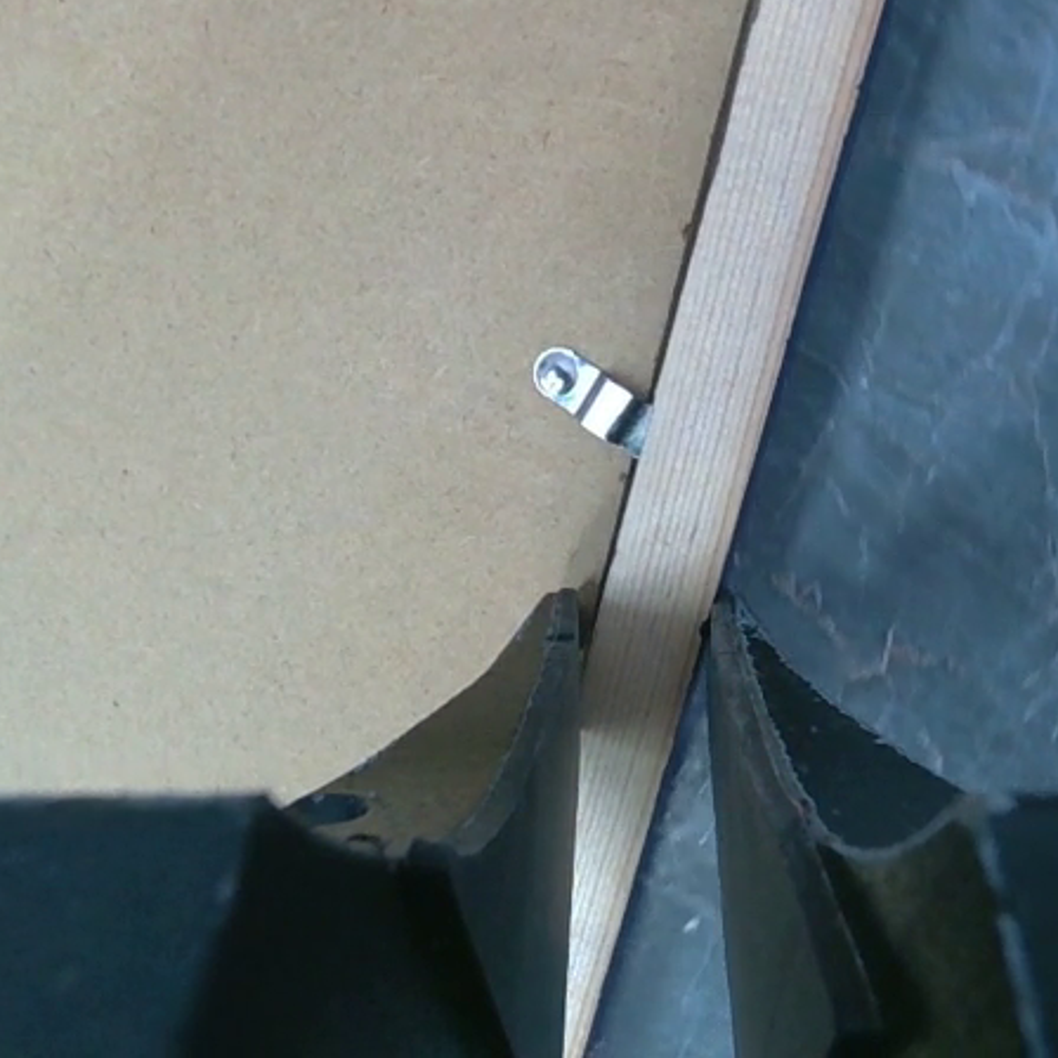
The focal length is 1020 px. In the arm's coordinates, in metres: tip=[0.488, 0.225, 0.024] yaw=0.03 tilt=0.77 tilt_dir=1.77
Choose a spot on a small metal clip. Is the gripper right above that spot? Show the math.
Small metal clip: at (575, 383)
Where the gripper would land: (659, 596)
Offset right in the picture ≈ -0.013 m
Offset up in the picture ≈ 0.033 m
Picture right, in the arm's axes = (cos(yaw), sin(yaw)) = (cos(0.03), sin(0.03)) = (1.000, 0.030)
Picture up, in the arm's axes = (-sin(yaw), cos(yaw)) = (-0.030, 1.000)
Move = offset right * picture right + offset up * picture up = -0.013 * (1.000, 0.030) + 0.033 * (-0.030, 1.000) = (-0.014, 0.033) m
Target = tip + move = (0.488, 0.225) + (-0.014, 0.033) = (0.474, 0.258) m
Length of the move = sqrt((-0.014)^2 + 0.033^2) = 0.036 m
Lined up (within 0.02 m)? 0.036 >= 0.02, so no
